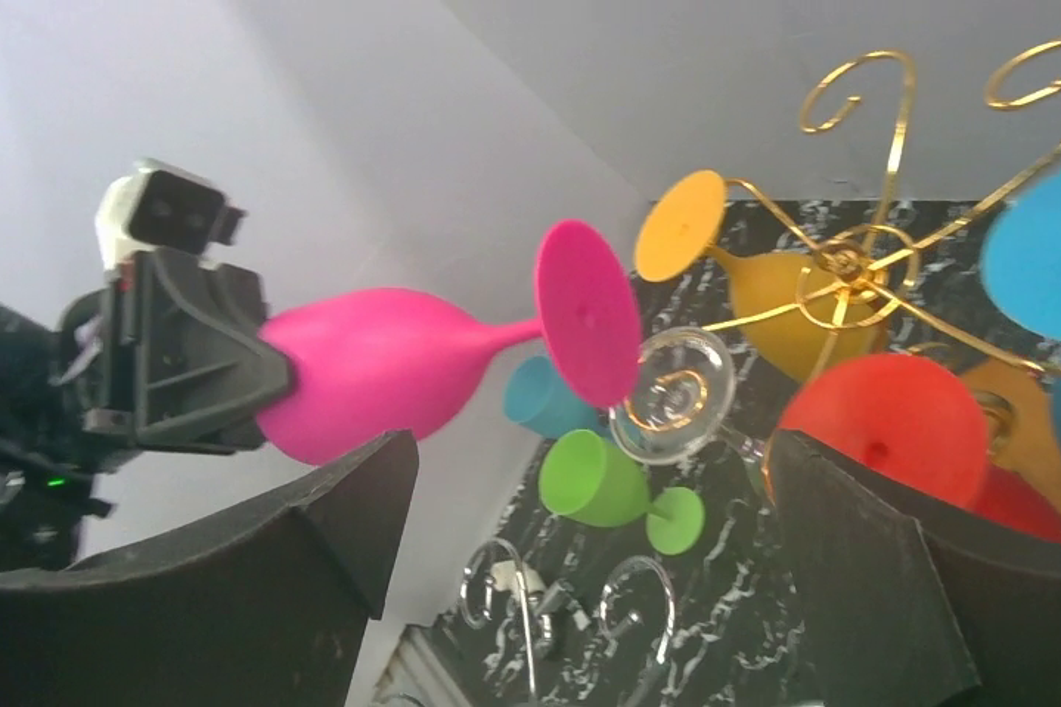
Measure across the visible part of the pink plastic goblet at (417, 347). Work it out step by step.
True span ≈ 15.0 cm
Edges: (295, 372), (635, 303)
Span in the image = sqrt((635 - 295)^2 + (372 - 303)^2) = 347 px
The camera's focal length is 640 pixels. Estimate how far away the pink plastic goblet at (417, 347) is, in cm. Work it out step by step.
Distance = focal length * true span / span in the image = 640 * 15.0 / 347 = 27.7 cm
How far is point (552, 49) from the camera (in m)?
0.772
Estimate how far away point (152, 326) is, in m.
0.300
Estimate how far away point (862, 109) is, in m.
0.608
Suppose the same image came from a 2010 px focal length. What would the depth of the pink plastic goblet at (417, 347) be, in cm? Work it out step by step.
Distance = focal length * true span / span in the image = 2010 * 15.0 / 347 = 86.9 cm
